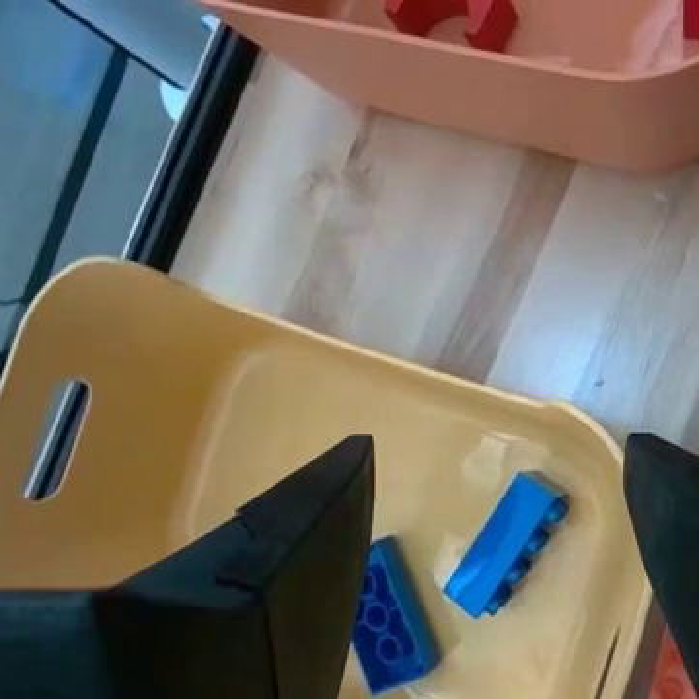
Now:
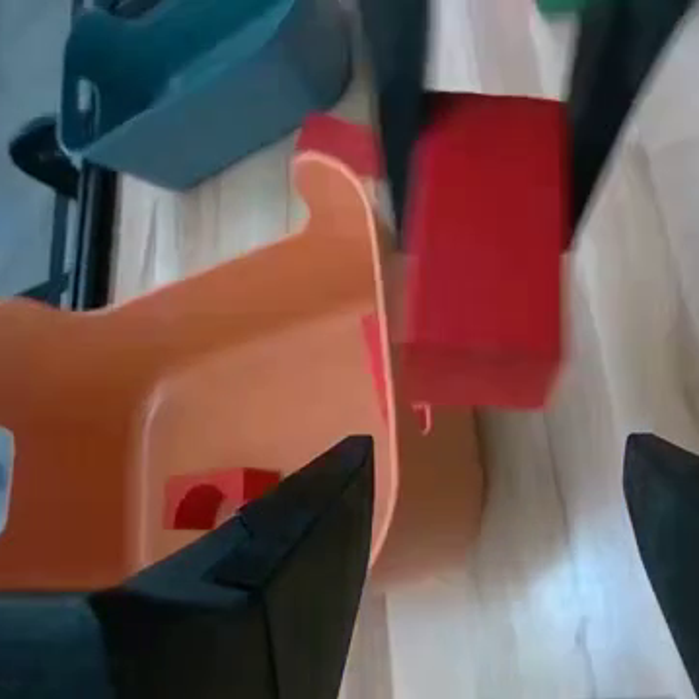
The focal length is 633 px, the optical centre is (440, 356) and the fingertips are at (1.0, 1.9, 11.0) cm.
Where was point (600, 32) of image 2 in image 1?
out of view
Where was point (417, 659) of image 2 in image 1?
[572, 248]
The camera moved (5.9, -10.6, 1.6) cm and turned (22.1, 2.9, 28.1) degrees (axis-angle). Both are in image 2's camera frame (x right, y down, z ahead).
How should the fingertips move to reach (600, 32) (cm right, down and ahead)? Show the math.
Same point in image 1: out of view, so can't triangulate
Depth ≈ 12.0 cm
Right of the camera = (x - centre x) * depth / focal length = (600 - 440) * 12.0 / 633 = 3.0 cm
Down from the camera = (y - centre y) * depth / focal length = (32 - 356) * 12.0 / 633 = -6.1 cm
Offset = (right, down, depth) - fingertips = (3.0, -6.1, 12.0) - (1.0, 1.9, 11.0) = (2.0, -8.0, 1.0) cm
Would the fingertips close on that exact spot? no
